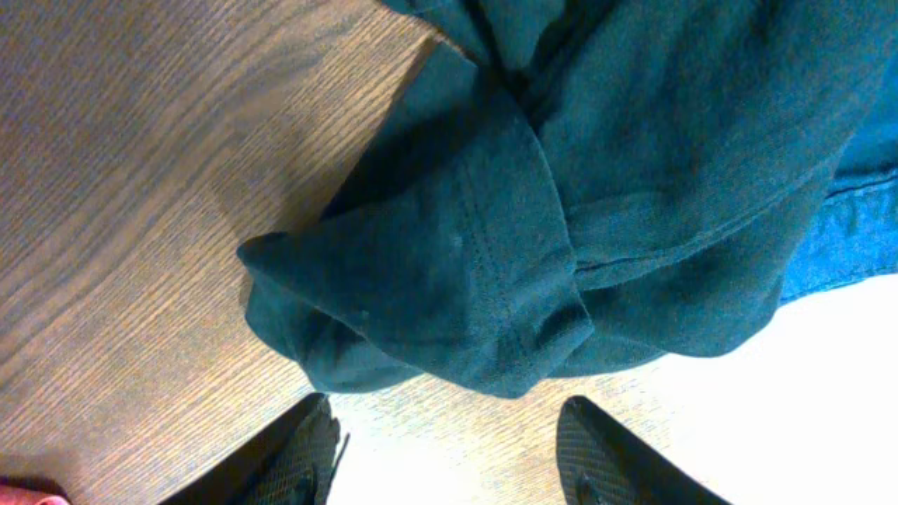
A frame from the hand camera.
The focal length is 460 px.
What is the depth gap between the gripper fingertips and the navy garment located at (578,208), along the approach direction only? 4.8 cm.
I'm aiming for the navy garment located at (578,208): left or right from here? Right.
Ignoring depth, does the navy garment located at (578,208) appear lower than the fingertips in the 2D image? No.
